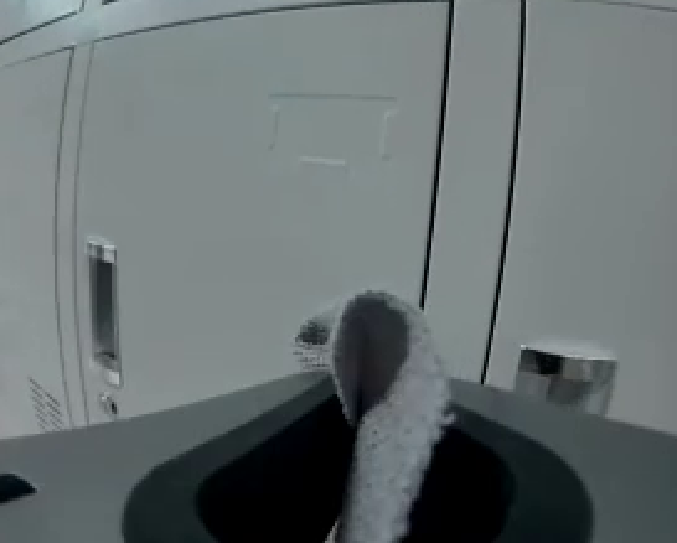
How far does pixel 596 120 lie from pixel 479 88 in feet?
0.16

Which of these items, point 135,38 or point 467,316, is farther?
point 135,38

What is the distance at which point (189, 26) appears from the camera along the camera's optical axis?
0.610 ft

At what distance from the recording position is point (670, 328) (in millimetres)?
124

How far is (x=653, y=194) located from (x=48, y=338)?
444mm

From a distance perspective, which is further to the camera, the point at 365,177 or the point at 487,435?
the point at 365,177

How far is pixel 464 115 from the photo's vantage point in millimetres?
139

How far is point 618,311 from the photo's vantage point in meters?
0.13

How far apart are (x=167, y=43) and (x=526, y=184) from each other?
0.721 feet

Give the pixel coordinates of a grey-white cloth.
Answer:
[370, 447]

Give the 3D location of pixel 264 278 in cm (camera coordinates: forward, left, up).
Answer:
(19.6, 3.8, -0.4)

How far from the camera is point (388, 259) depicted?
0.546 ft

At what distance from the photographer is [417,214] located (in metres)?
0.16

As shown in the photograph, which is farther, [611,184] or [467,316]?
[467,316]

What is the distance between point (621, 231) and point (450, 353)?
0.290 feet

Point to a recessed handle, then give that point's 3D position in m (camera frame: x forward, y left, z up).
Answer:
(569,373), at (0.145, -0.096, -0.047)

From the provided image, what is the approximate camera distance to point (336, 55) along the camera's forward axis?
0.15m

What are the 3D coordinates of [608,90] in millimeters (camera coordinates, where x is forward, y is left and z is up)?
(114, -107, 67)

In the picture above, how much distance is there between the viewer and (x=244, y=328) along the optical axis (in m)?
0.21
